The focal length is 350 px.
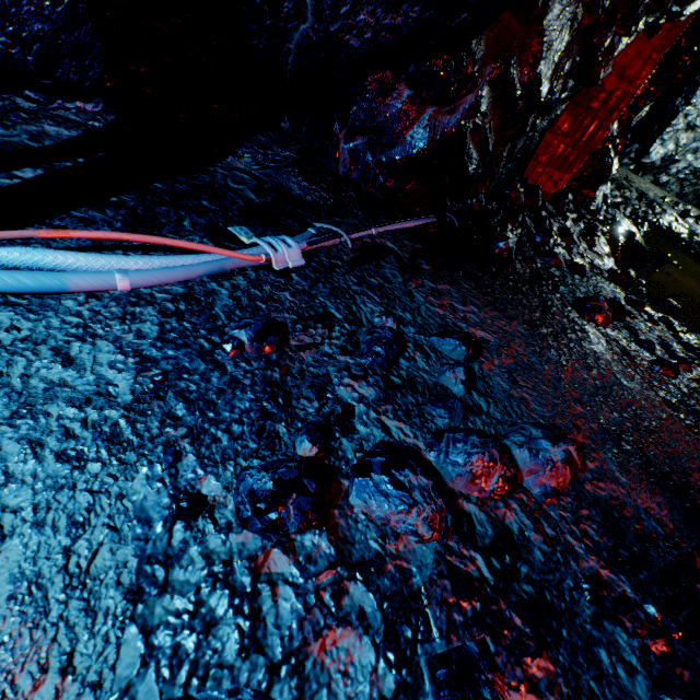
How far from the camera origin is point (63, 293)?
1.19 m

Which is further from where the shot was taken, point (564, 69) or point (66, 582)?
point (564, 69)

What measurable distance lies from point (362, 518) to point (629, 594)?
959 mm

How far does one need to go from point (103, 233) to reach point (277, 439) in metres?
1.02

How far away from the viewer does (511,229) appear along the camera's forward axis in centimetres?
342

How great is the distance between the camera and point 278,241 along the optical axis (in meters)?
1.79

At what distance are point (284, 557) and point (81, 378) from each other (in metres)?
0.78

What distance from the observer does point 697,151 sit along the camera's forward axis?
9.42m

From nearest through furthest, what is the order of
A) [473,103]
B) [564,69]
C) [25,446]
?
[25,446]
[473,103]
[564,69]

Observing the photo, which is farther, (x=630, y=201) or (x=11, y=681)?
(x=630, y=201)

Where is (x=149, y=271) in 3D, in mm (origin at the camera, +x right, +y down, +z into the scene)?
(-768, -299, 1340)

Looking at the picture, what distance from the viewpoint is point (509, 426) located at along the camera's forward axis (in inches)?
59.4

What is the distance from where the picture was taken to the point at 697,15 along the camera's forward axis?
11.8 ft

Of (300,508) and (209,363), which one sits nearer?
(300,508)

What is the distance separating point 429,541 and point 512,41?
9.34 feet

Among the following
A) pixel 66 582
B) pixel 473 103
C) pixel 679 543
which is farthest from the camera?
pixel 473 103

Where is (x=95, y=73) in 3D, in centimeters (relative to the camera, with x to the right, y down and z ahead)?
(-139, -150, 191)

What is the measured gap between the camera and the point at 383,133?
2.40 metres

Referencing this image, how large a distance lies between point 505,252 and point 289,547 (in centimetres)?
279

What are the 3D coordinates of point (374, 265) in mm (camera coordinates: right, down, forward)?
(148, -511, 2109)

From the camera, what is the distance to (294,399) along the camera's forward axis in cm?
125

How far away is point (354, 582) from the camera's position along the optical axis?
36.0 inches

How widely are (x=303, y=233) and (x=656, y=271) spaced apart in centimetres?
552
